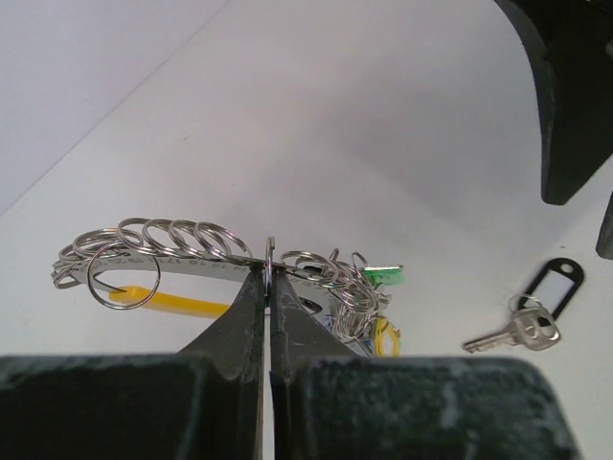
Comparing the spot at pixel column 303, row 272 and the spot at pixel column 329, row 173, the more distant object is the spot at pixel column 329, row 173.
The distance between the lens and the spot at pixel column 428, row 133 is 0.357 m.
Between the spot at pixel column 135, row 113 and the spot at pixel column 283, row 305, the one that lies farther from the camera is the spot at pixel column 135, row 113.
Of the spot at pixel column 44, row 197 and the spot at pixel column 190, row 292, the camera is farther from the spot at pixel column 44, row 197.
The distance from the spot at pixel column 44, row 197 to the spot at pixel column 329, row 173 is 0.400 m.
